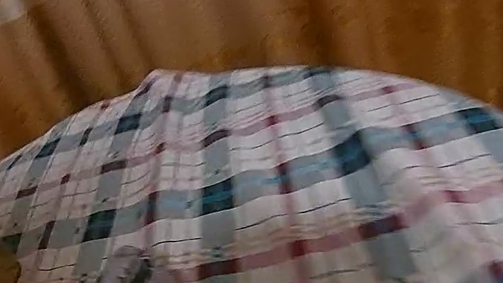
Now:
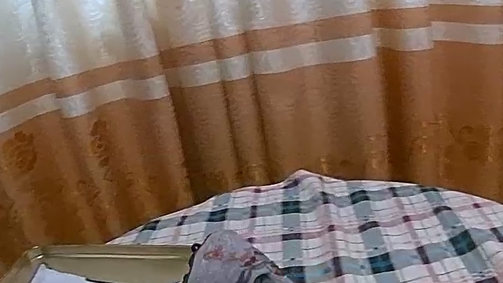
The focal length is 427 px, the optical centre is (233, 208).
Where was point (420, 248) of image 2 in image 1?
[282, 166]
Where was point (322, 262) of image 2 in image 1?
[137, 201]
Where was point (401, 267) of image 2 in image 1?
[244, 201]
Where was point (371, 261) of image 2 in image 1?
[206, 194]
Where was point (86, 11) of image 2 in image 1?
out of view
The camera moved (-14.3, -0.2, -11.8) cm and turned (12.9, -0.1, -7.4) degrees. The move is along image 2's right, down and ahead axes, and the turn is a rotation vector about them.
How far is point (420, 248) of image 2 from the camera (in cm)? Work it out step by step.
Same point in image 1: (282, 166)
Lens distortion: too large to triangulate
Depth ≈ 36.2 cm
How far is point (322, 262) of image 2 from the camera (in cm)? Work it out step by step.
Same point in image 1: (137, 201)
Lens distortion: small
Without the rotation = (137, 201) rotated by (-12.9, 0.1, 7.4) degrees = (131, 285)
Parallax in x = 131 - 322 = -191 px
Pixels from centre = 131 - 233 = -102 px
Depth = (focal length × move right - pixels from centre × move ahead) / parallax = (427 × (-14.3) - (-102) × (-11.8)) / (-191) = (-6106.1 - 1203.6) / (-191) = -7309.7 / (-191) = 38.3 cm
